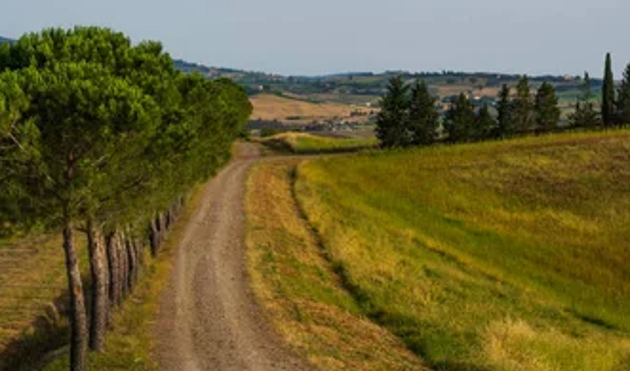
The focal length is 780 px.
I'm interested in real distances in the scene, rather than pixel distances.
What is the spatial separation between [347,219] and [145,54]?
36222 mm

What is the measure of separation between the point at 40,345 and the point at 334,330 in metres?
11.7

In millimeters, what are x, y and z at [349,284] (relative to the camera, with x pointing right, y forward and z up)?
(1744, 42121, -5210)

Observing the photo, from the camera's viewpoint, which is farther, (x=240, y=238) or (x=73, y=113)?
(x=240, y=238)

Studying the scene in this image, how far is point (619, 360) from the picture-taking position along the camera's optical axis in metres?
34.8

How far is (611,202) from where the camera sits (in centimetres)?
6749

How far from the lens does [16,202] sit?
71.4 feet

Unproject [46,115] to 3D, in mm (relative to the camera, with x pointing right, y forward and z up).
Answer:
(-7529, 21200, 1961)

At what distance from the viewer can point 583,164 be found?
255 ft

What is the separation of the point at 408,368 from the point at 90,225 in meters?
12.6

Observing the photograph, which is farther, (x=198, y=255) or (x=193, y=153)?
(x=198, y=255)

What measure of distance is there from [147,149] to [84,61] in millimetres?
3409

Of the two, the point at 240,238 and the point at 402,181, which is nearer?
the point at 240,238

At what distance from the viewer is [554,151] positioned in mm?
82440

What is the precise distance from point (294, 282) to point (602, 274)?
22.4 meters

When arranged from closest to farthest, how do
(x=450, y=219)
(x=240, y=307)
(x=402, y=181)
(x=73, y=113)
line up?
(x=73, y=113) → (x=240, y=307) → (x=450, y=219) → (x=402, y=181)

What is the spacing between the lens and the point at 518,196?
7031cm

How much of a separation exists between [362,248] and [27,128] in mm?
32987

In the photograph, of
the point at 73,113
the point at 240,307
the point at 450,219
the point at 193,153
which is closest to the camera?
the point at 73,113

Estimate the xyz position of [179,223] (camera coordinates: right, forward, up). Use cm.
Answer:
(-966, 5531, -273)

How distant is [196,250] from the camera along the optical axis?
45507 mm

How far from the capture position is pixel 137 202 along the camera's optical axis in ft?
80.4

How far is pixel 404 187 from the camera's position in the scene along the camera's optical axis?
74454mm
